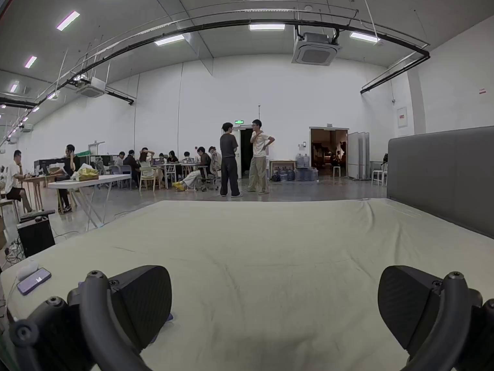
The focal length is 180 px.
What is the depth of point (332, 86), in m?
6.920
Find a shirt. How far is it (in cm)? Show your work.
Pixel: (228, 144)
Edges: (228, 132), (229, 157)
Size in pixels = √((229 − 228)² + (157 − 132)²) = 25 px
True size ≈ 53.7 cm
Distance = focal length × true size / size in pixels = 180 × 53.7 / 25 = 386.6 cm
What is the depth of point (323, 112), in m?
7.034
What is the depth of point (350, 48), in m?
5.854
